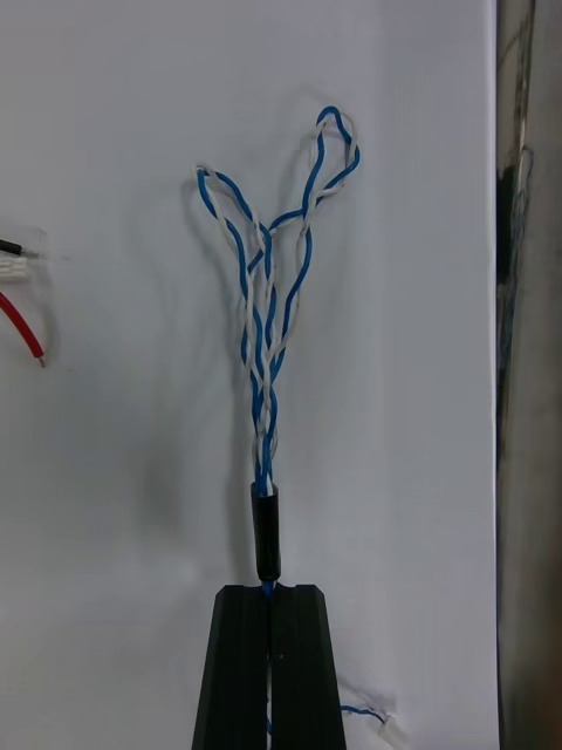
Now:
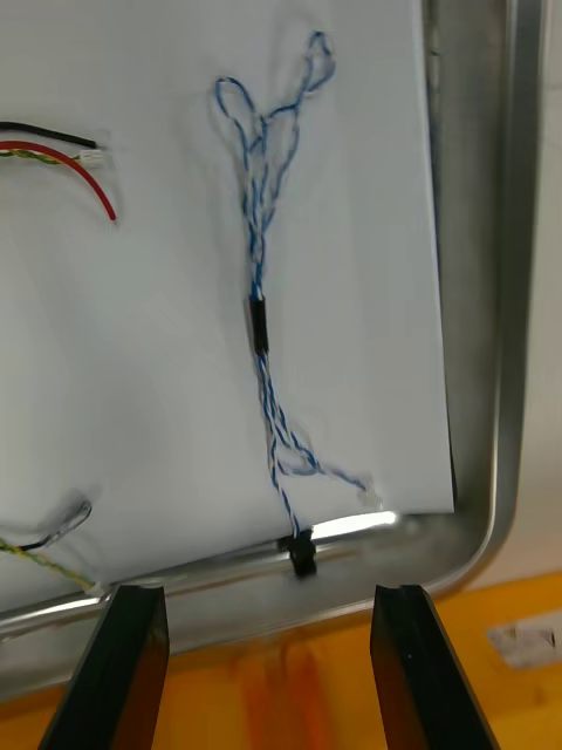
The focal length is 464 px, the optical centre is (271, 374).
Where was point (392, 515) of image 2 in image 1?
out of view
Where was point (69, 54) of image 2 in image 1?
out of view
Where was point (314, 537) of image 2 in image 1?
out of view
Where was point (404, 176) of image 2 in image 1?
[458, 313]
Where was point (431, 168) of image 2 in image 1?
[494, 305]
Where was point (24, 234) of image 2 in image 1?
out of view
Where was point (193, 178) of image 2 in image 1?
[166, 301]
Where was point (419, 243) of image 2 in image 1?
[471, 399]
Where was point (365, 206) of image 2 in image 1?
[405, 350]
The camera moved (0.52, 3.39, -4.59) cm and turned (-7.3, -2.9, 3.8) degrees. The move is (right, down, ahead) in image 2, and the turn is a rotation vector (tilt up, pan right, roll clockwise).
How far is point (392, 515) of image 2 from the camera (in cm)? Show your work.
In image 1: out of view, so can't triangulate
Depth ≈ 19.5 cm
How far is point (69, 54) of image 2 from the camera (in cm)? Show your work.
In image 1: out of view, so can't triangulate
Depth ≈ 12.5 cm
